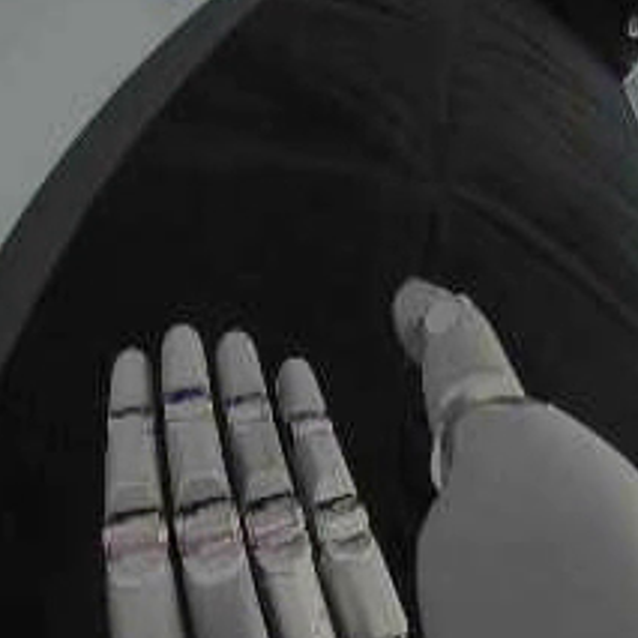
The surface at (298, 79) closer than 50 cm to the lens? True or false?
False.
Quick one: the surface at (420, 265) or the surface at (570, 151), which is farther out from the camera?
The surface at (570, 151).
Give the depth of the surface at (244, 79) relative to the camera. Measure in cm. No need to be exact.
100 cm.
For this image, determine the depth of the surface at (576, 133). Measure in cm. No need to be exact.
148 cm.
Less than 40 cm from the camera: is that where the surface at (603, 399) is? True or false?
False.
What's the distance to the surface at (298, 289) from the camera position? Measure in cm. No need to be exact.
77 cm.
